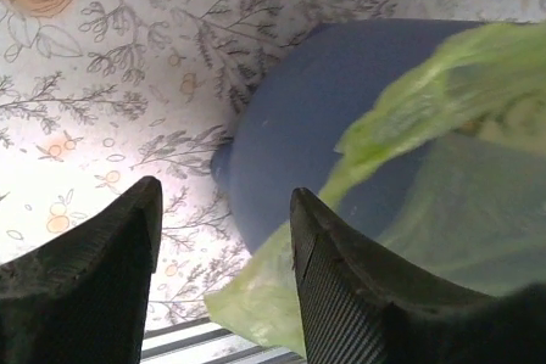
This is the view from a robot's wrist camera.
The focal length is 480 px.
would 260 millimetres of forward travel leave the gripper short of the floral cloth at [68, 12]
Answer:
No
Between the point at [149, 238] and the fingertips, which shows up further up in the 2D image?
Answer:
In the 2D image, the fingertips appear further up.
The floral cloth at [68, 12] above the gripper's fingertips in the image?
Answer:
Yes.
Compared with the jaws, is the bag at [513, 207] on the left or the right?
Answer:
The bag at [513, 207]? right.
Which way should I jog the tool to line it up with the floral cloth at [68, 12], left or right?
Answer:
From what I can see, left.
